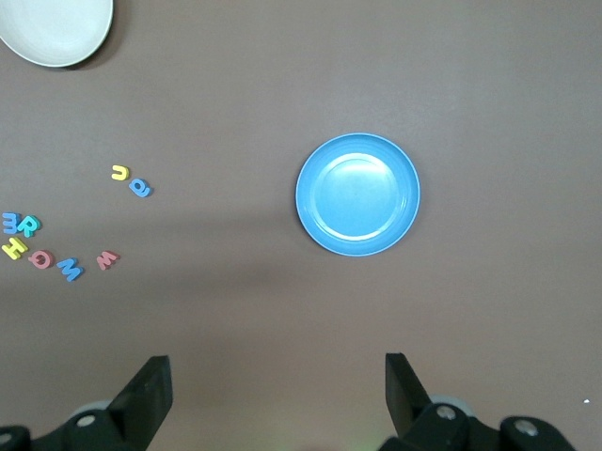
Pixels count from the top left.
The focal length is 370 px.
Report the depth value at point [522, 127]. Answer: 57.5 cm.
Is point [422, 396] nearer the camera than point [225, 427] is? (Y/N) Answer: Y.
Depth to point [189, 156], please. Answer: 60.1 cm.
What's the distance from my viewpoint to point [422, 223]? Answer: 60.7 cm.
